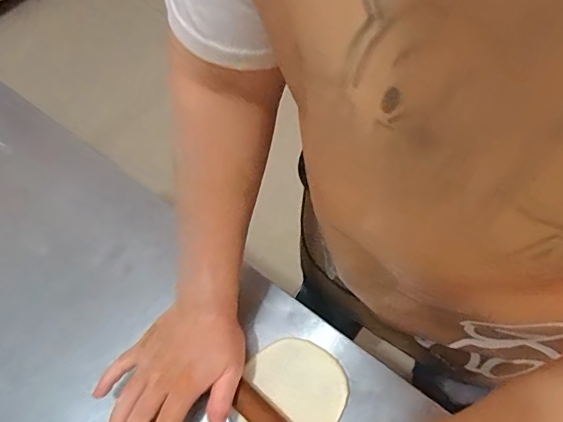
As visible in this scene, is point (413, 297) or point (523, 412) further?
point (413, 297)

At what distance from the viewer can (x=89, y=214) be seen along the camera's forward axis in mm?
610

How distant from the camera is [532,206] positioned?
203 mm

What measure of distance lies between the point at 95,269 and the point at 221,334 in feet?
0.668

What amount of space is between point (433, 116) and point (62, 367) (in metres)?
0.478

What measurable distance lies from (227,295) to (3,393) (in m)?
0.266

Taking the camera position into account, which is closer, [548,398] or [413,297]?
[548,398]

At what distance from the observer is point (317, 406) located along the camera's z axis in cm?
47.6

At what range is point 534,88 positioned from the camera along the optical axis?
0.180 metres

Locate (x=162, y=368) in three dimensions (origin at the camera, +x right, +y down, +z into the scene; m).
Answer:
(-0.111, 0.150, 0.453)

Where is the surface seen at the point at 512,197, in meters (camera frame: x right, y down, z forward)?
(0.104, -0.006, 0.207)

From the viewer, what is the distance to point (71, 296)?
563 mm

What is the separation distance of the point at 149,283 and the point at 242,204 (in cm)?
18.6

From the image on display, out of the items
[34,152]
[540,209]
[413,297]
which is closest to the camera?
[540,209]

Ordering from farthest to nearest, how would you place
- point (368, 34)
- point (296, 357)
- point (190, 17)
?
point (296, 357)
point (190, 17)
point (368, 34)

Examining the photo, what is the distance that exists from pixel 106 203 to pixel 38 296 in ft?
0.429

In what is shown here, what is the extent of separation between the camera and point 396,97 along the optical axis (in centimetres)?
22.6

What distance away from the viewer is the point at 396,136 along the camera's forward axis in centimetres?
23.5

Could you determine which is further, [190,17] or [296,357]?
[296,357]

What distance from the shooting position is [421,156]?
0.233 meters

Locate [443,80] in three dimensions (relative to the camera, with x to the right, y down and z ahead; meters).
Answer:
(0.071, -0.056, 0.209)

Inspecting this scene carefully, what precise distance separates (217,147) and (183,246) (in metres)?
0.096

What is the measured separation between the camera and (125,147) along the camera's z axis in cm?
192.5
